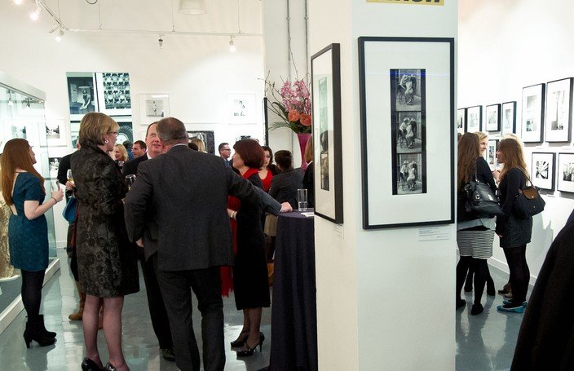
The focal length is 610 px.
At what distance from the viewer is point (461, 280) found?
578cm

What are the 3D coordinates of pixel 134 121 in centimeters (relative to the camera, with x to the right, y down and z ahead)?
(-267, -110, 1117)

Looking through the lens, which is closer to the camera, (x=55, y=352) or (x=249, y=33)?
(x=55, y=352)

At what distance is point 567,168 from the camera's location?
5939 mm

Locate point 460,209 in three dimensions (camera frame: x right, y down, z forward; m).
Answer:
(1.51, 0.21, 5.17)

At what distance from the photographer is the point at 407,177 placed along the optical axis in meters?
2.80

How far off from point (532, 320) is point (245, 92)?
397 inches

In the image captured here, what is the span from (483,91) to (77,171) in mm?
5832

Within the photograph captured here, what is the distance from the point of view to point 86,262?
4.06 metres

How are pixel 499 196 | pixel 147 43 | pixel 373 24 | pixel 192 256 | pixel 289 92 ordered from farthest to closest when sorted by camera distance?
pixel 147 43 → pixel 289 92 → pixel 499 196 → pixel 192 256 → pixel 373 24

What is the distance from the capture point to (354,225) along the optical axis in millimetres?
2807

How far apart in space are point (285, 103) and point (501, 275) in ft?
10.9

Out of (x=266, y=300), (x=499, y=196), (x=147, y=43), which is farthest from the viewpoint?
(x=147, y=43)

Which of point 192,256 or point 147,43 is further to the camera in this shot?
point 147,43

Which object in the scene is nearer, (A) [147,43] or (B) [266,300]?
(B) [266,300]

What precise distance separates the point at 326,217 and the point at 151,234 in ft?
4.22

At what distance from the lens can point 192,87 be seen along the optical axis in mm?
11451

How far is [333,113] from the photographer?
2.94 m

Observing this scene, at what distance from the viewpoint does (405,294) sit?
2.84 meters

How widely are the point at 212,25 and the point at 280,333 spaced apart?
855cm

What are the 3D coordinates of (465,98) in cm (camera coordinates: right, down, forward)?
(260, -125, 883)

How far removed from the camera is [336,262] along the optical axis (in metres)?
3.14

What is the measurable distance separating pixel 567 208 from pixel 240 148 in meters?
3.41
